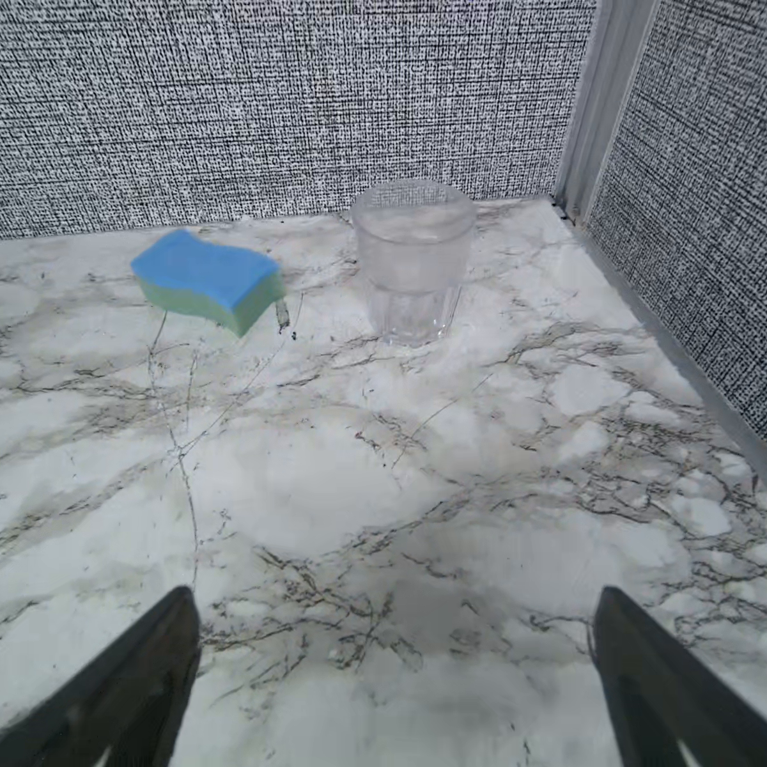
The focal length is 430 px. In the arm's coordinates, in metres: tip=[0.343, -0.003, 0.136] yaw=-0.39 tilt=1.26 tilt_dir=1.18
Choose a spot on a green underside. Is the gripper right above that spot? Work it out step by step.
Green underside: at (185, 302)
Where the gripper would land: (397, 719)
Offset right in the picture ~ -0.168 m
Offset up in the picture ~ 0.248 m
Picture right, in the arm's axes = (cos(yaw), sin(yaw)) = (cos(-0.39), sin(-0.39)) = (0.925, -0.380)
Picture up, in the arm's axes = (-sin(yaw), cos(yaw)) = (0.380, 0.925)
Move = offset right * picture right + offset up * picture up = -0.168 * (0.925, -0.380) + 0.248 * (0.380, 0.925) = (-0.061, 0.293) m
Goal = tip + move = (0.343, -0.003) + (-0.061, 0.293) = (0.282, 0.290) m
Distance to move = sqrt((-0.061)**2 + 0.293**2) = 0.299 m
Lined up (within 0.02 m)? 0.299 >= 0.02, so no
